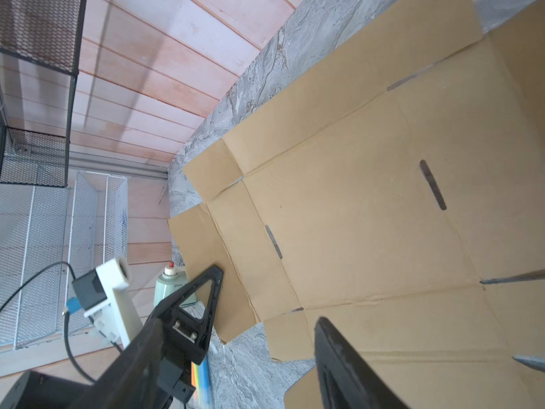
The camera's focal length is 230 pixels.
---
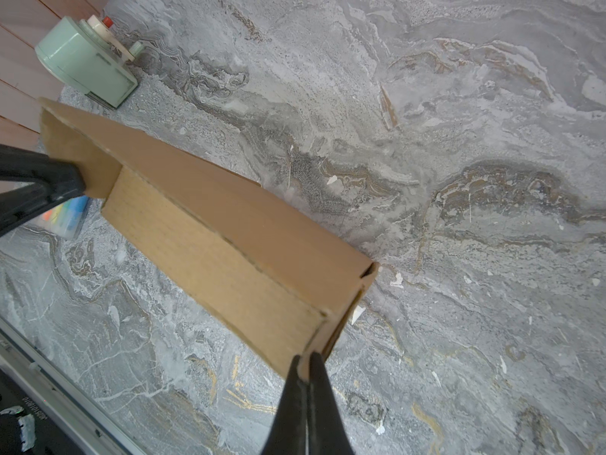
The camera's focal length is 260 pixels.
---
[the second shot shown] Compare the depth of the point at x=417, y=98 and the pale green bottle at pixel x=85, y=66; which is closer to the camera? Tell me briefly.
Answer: That's the point at x=417, y=98.
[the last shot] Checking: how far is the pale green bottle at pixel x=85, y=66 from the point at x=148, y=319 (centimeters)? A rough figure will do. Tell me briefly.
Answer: Straight line: 31 centimetres.
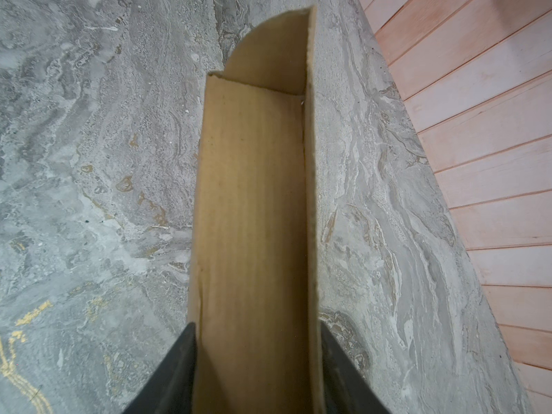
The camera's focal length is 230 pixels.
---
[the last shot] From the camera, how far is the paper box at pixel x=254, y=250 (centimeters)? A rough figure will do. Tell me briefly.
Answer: I'd estimate 9 centimetres.
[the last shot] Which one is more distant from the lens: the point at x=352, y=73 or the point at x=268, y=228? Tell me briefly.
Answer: That would be the point at x=352, y=73.
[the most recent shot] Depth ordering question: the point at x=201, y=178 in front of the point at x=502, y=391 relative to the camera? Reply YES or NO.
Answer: YES
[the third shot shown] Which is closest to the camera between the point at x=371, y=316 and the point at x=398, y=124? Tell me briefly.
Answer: That would be the point at x=371, y=316.
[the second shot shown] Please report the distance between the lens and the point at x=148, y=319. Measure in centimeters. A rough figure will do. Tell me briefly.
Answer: That's 31 centimetres.
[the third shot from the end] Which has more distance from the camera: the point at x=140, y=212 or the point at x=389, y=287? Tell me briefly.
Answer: The farther one is the point at x=140, y=212.
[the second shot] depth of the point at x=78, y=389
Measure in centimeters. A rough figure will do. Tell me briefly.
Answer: 32 centimetres, roughly.
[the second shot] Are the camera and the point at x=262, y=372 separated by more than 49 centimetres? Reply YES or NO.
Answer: NO
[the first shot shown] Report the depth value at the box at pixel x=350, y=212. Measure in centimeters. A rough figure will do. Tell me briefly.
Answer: Its depth is about 23 centimetres.
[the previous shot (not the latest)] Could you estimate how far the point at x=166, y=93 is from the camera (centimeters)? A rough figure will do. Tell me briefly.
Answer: Close to 36 centimetres.
